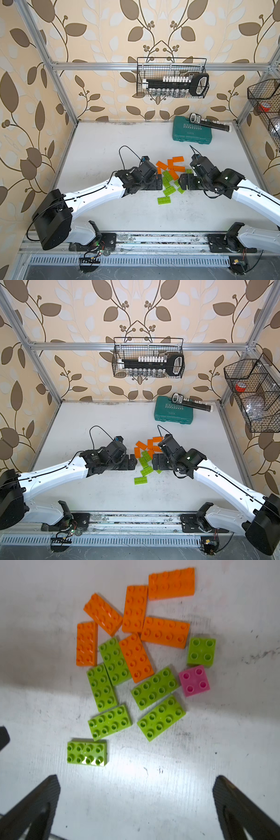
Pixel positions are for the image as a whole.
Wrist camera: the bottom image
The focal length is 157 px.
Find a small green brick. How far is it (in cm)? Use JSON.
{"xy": [202, 651], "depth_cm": 20.8}
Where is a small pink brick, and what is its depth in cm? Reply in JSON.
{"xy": [194, 680], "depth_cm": 20.7}
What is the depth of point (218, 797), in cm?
9.6
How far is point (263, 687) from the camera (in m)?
0.210
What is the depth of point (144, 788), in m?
0.233
